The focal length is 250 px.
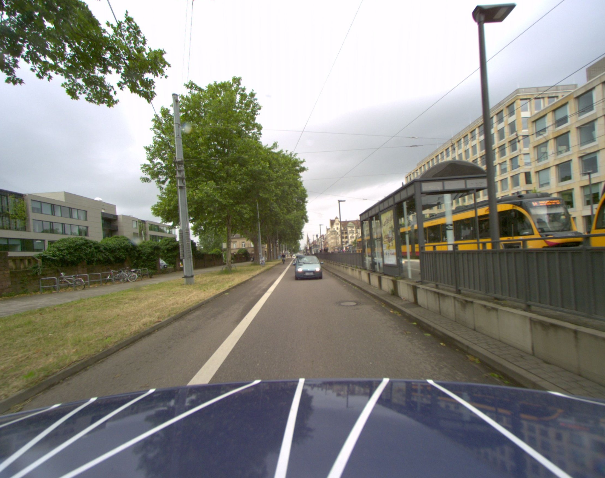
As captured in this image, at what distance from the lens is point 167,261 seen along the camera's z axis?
30.4 m

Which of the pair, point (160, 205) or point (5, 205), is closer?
point (160, 205)

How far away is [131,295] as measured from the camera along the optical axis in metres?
11.7

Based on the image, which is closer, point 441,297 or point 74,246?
point 441,297

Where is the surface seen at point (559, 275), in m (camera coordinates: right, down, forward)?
(2.84, 0.40, 2.72)

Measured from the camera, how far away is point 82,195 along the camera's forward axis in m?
64.7

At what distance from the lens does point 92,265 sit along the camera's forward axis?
724 inches

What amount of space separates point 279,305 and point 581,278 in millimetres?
6846

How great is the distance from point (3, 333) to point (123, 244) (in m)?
17.4

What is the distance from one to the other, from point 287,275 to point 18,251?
54.9m

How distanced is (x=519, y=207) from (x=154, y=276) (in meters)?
29.3

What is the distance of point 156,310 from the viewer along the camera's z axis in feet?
25.5

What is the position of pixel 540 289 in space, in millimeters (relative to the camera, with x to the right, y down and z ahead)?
(2869, 610, 2965)

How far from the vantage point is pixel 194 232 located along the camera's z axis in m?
41.6

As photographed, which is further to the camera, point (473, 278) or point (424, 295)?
point (424, 295)

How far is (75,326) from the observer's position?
6248mm

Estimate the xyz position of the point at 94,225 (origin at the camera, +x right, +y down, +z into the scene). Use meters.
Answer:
(-50.93, -3.07, 61.38)

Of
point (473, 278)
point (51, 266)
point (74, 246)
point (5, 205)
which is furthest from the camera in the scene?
point (5, 205)

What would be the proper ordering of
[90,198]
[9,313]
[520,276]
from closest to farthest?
[520,276] → [9,313] → [90,198]

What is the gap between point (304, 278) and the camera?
562 inches

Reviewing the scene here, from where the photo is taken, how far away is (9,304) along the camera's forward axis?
1131cm

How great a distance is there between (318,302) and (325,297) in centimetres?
81

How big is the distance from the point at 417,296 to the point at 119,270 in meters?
23.8
